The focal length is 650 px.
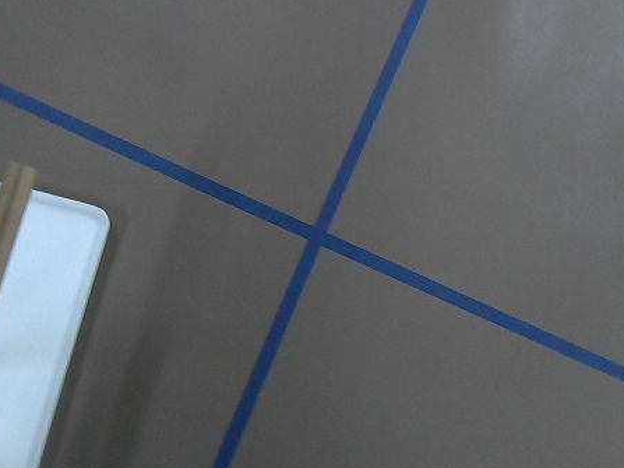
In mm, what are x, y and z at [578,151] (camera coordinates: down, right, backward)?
(-61, 199, -474)

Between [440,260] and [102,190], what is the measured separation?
0.767 feet

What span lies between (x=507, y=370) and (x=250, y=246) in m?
0.20

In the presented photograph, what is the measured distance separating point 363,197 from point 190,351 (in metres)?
0.15

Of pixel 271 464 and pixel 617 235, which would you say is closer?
pixel 271 464

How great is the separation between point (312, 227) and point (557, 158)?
0.19 metres

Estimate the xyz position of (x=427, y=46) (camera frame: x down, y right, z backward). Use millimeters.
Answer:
(-139, 86, -473)

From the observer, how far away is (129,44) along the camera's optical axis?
0.45 meters

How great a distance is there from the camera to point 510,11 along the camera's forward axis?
0.48m

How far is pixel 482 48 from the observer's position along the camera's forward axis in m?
0.48

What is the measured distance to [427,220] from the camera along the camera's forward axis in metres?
0.46

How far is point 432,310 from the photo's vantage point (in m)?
0.45

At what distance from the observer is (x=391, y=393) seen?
43.8 centimetres

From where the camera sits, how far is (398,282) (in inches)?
17.64

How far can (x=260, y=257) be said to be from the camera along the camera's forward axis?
0.44 meters

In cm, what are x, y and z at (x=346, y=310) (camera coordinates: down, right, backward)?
(5.2, 2.4, -44.2)

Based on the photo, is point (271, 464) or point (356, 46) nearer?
point (271, 464)

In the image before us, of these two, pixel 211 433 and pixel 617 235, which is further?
pixel 617 235

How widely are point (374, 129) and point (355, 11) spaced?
90 millimetres

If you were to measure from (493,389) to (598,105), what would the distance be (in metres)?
0.23

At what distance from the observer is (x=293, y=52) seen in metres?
0.46
